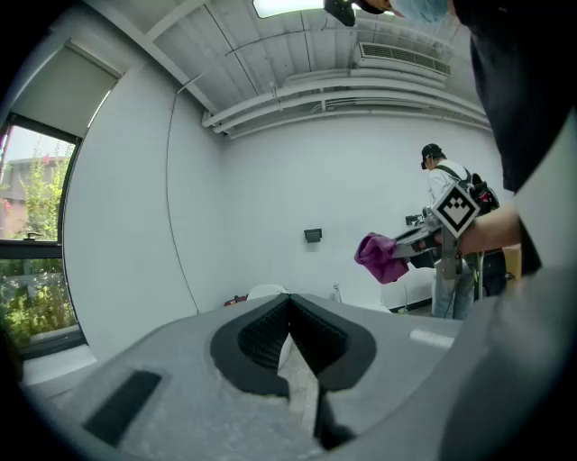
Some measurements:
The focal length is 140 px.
Looking at this photo, would you say pixel [210, 301] is nearer to the camera than pixel [308, 120]? True or false? true
Looking at this photo, would you say pixel [337, 194] is nearer to the camera than pixel [189, 237]? True or false? false
Looking at this photo, would you say pixel [213, 142] is nearer to the camera than pixel [414, 191]? True or false? false
What's the camera's distance to pixel [370, 242]? 24 cm
Kindly provide the distance between pixel [189, 237] and pixel [337, 194]. 158 cm
what is distance between pixel [210, 301] and pixel [414, 191] 258 cm
